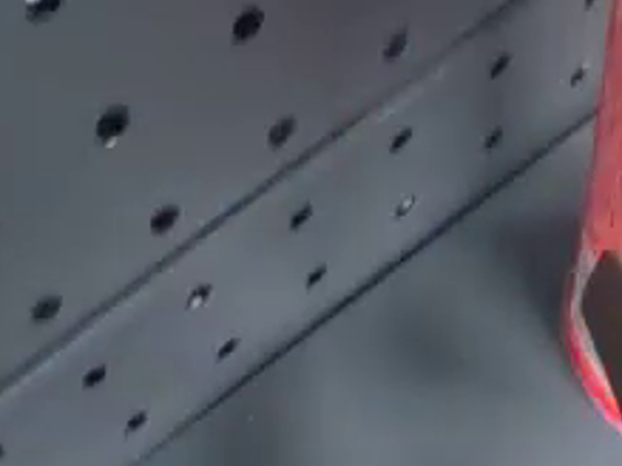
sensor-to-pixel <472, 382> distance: 202 mm
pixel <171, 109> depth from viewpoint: 138 mm
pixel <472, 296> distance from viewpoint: 212 mm
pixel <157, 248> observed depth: 156 mm
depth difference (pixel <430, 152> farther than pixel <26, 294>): 53 mm
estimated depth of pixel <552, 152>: 230 mm
